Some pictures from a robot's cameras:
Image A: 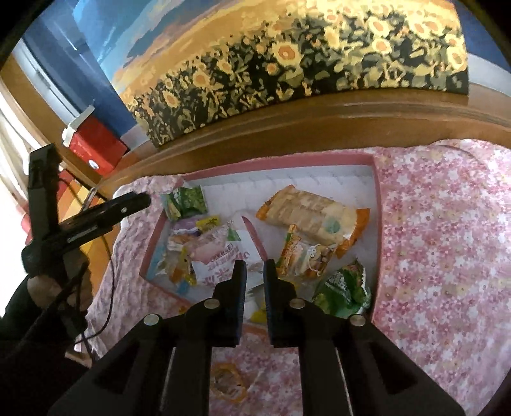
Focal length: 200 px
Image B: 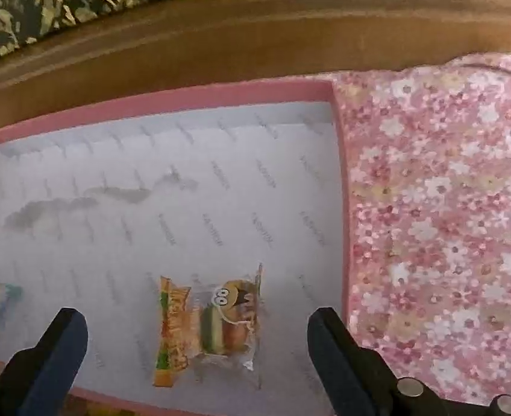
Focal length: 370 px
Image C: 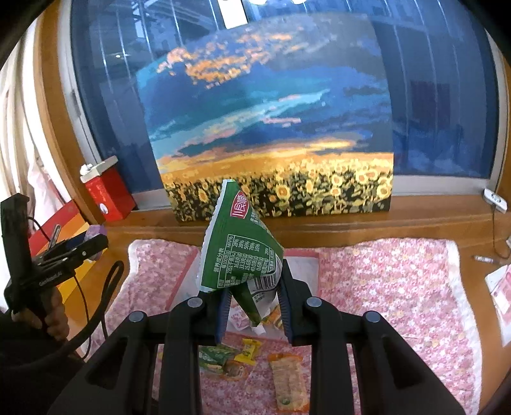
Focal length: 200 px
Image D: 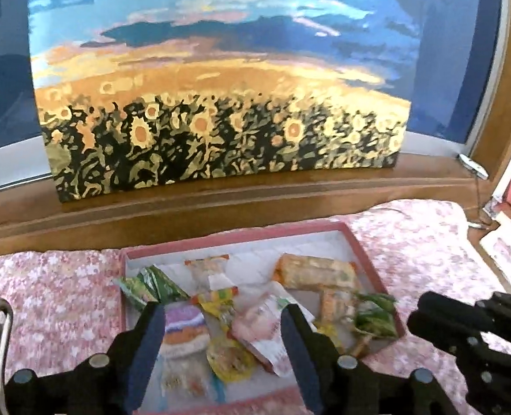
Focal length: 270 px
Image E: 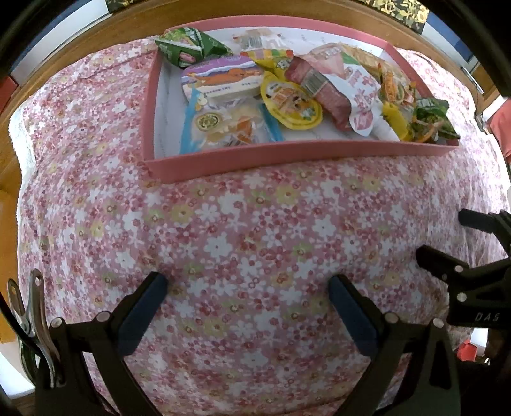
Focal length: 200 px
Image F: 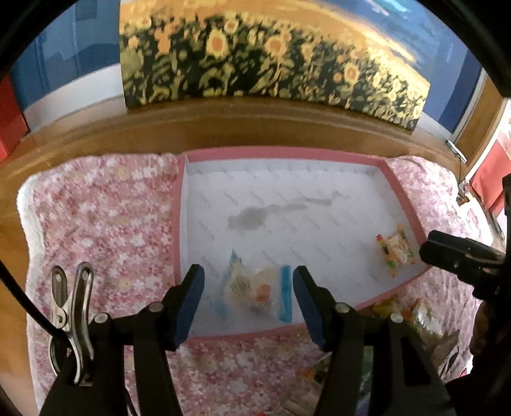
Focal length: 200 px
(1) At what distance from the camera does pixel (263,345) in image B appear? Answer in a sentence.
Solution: The camera is 15.6 cm from pixel (263,345) in image B.
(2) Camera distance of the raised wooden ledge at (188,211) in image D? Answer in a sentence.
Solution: I'd say 28.3 cm.
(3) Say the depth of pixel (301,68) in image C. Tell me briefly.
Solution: Somewhere near 24.9 cm.
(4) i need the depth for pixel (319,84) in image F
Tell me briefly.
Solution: About 18.9 cm from the camera.
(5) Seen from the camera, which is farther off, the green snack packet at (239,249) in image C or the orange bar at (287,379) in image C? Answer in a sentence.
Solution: That's the orange bar.
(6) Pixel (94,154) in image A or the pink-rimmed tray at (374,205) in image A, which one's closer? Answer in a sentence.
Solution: The closer one is the pink-rimmed tray at (374,205) in image A.
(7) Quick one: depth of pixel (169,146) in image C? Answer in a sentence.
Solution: It's about 37.5 cm away.
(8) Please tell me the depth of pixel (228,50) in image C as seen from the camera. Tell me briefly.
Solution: Roughly 25.4 cm from the viewpoint.
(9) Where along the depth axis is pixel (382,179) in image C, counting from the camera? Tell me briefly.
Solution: Approximately 30.8 cm.
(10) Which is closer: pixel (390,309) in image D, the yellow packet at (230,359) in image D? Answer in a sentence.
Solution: The nearer one is the yellow packet at (230,359) in image D.
